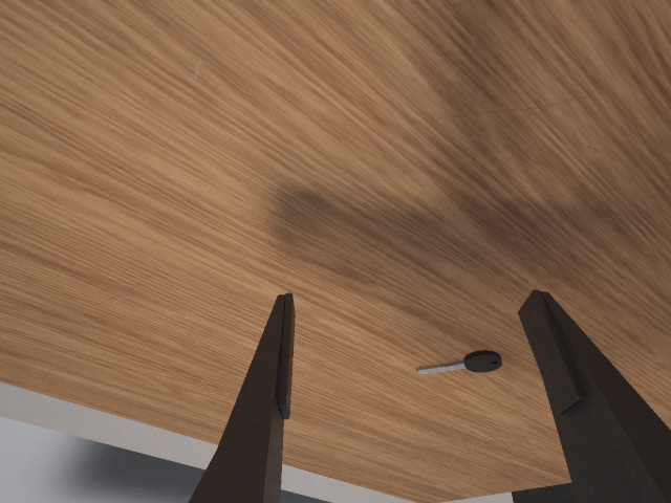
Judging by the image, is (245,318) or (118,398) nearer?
(245,318)

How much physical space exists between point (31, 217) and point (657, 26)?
0.24 meters

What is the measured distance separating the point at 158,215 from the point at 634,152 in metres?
0.18

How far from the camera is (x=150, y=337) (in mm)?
251

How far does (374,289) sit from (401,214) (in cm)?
5.1

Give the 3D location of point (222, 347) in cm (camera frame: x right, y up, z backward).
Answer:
(-7.3, -6.2, -25.3)

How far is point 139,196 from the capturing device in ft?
0.54

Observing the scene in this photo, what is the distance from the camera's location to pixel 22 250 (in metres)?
0.20

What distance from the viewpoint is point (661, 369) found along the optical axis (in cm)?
23.0

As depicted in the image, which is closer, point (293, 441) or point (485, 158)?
point (485, 158)

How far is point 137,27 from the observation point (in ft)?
0.38

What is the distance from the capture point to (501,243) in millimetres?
167

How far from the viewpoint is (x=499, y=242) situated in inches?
6.55

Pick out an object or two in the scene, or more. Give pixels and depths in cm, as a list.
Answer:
- key (469, 363): 23.6 cm

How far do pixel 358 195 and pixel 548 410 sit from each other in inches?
9.38

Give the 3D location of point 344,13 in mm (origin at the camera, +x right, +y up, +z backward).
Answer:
(2, 66, -108)

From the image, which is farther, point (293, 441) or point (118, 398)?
point (293, 441)

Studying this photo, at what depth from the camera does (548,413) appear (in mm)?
286
